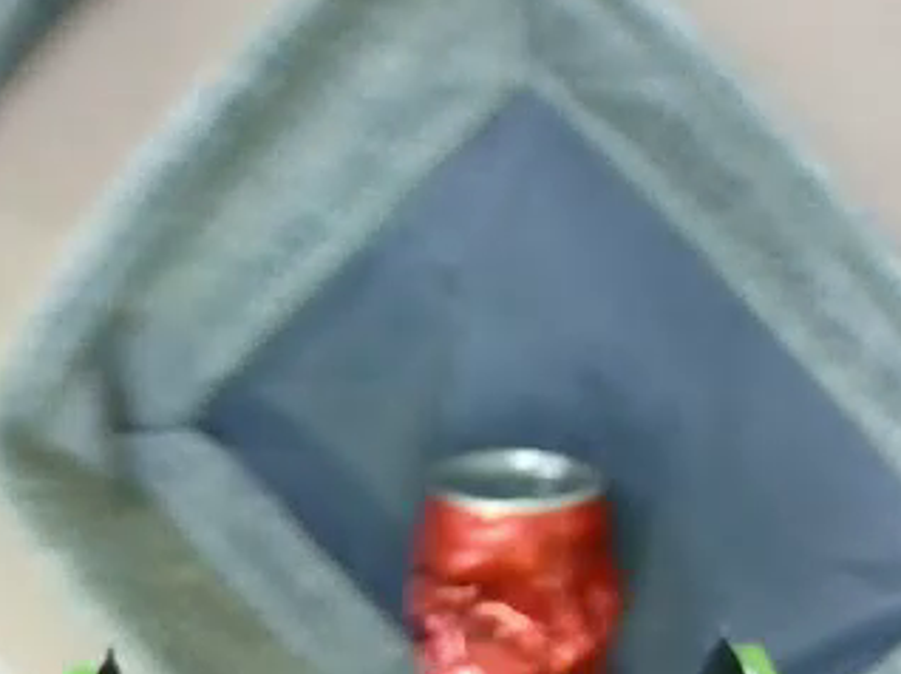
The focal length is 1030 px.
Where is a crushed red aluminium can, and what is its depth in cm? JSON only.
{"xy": [514, 584], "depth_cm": 27.1}
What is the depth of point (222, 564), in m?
0.34
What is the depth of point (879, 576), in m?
0.29
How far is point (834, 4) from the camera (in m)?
0.26
